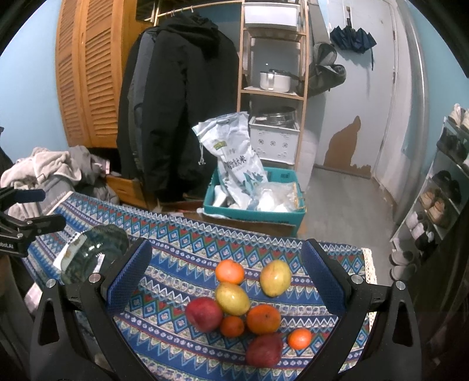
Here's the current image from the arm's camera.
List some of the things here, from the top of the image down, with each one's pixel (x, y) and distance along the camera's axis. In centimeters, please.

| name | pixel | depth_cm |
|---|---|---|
| black hooded jacket | [192, 79] | 57.7 |
| white electric pot | [273, 81] | 66.9 |
| white plastic rice bag | [227, 137] | 64.0 |
| white plastic storage basket | [269, 142] | 76.0 |
| teal plastic basket | [295, 218] | 58.0 |
| orange fruit | [227, 270] | 35.1 |
| dark red fruit | [204, 313] | 25.9 |
| orange fruit | [264, 319] | 26.2 |
| orange fruit | [231, 326] | 26.0 |

